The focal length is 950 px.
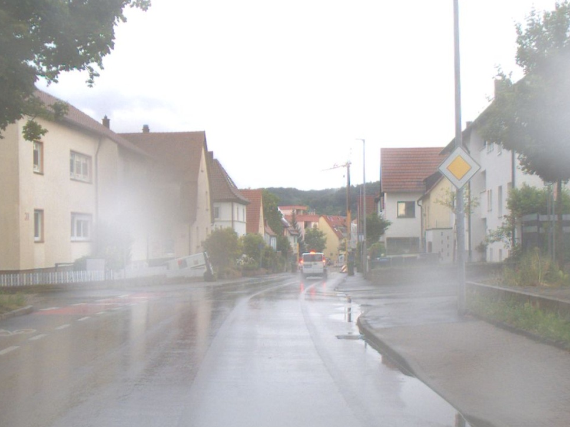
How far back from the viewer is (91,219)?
159 ft

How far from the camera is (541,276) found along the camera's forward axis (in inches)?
846

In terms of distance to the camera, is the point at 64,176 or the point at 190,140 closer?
the point at 64,176

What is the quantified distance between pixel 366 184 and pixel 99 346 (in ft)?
112

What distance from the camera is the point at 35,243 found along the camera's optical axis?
39527mm

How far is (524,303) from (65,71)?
28.1ft

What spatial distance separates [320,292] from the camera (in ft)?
221

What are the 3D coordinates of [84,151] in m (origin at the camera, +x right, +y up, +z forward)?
(-9.95, 2.94, 46.97)

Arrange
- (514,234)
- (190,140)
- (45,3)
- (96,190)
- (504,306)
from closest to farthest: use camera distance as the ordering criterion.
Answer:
(45,3) → (504,306) → (514,234) → (96,190) → (190,140)

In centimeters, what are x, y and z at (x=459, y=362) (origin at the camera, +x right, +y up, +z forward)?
(215, -176, 1176)

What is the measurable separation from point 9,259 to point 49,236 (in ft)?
12.0

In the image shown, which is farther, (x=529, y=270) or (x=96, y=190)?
(x=96, y=190)

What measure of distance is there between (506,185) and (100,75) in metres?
25.6

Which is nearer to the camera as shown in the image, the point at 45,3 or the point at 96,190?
the point at 45,3

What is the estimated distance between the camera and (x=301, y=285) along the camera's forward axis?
2660 inches

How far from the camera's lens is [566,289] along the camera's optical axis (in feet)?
57.0

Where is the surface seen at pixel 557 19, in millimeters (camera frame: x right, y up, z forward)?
(5815, 3955, 20559)

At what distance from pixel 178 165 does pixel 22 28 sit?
56756 mm

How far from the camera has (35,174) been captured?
39.7m

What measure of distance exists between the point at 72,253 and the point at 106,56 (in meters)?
30.1

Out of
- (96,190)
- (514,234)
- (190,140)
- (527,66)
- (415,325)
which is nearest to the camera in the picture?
(415,325)

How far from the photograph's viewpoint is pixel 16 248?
125ft

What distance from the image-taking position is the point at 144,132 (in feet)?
246
